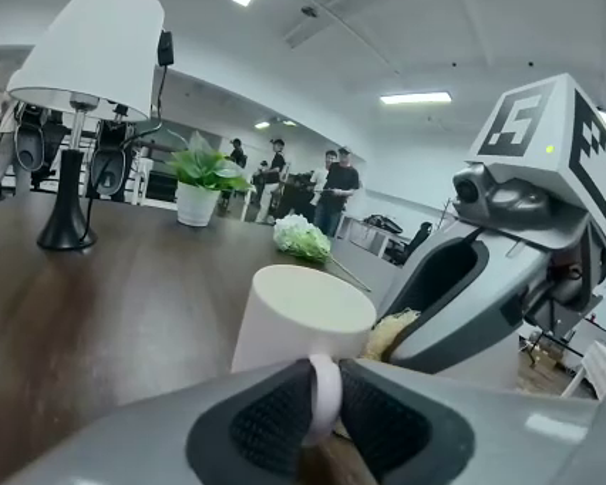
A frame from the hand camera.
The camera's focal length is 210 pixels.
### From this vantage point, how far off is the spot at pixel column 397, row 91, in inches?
Around 123.2 in

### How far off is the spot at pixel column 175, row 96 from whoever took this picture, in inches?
Around 134.6 in

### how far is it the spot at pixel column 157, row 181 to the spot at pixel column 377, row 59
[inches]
Around 160.2 in

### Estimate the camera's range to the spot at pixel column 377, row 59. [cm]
Around 264.2 cm

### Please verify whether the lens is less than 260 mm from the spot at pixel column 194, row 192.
No

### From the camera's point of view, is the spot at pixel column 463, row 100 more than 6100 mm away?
No

